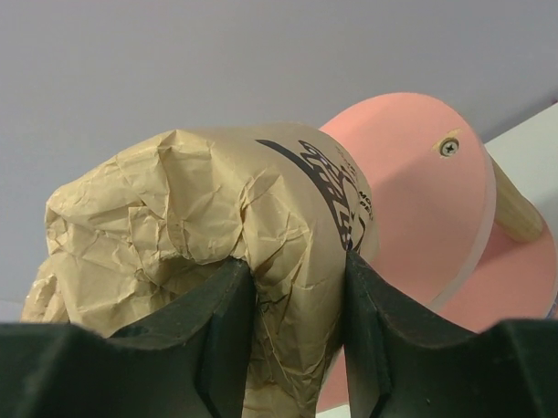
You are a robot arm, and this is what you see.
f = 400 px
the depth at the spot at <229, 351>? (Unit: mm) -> In camera coordinates, the spot at <229, 351> has a depth of 88 millimeters.
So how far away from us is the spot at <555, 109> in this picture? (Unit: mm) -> The camera sees the spot at <555, 109> at a depth of 549 millimeters.
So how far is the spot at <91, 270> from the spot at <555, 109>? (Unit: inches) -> Measured point to point, the spot at <91, 270> and the spot at <555, 109> are 25.5 inches apart.
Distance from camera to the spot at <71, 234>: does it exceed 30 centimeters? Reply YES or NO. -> NO
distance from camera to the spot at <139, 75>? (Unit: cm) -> The spot at <139, 75> has a depth from the camera of 46.8 centimeters.
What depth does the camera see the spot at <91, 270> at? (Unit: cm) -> From the lens, the spot at <91, 270> is about 13.4 centimeters away.
